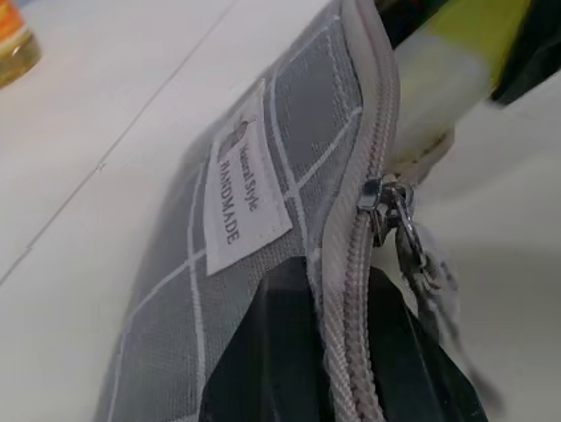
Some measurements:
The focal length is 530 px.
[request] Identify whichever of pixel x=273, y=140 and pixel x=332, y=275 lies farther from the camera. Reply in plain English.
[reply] Looking at pixel x=273, y=140 and pixel x=332, y=275, the one further back is pixel x=273, y=140.
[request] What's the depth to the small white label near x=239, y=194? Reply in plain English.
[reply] From the look of it, the small white label near x=239, y=194 is 13.6 cm from the camera.
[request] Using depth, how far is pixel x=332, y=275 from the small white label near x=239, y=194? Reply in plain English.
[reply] The segment joining pixel x=332, y=275 and the small white label near x=239, y=194 has a length of 6.8 cm.
